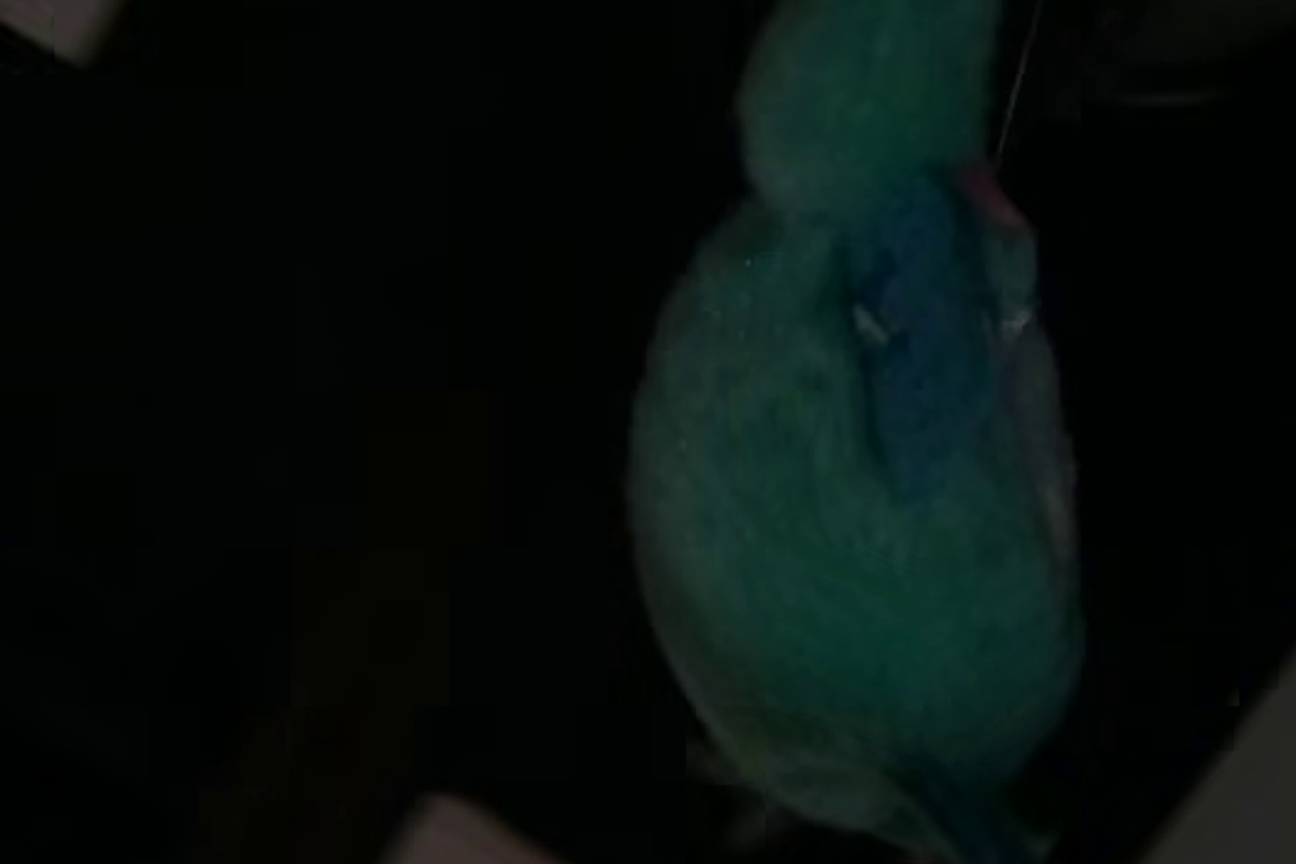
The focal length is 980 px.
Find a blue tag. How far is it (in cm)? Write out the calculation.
Position in the image: (922, 314)
Edges: (898, 193), (950, 460)
Size in pixels = √((950 - 898)² + (460 - 193)²) = 272 px
Actual size ≈ 2.2 cm
Depth = focal length · actual size / size in pixels = 980 · 2.2 / 272 = 7.9 cm
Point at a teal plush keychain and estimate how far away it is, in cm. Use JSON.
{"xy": [850, 487], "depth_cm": 8.0}
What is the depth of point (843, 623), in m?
0.08
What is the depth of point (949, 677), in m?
0.08
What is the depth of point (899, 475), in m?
0.08
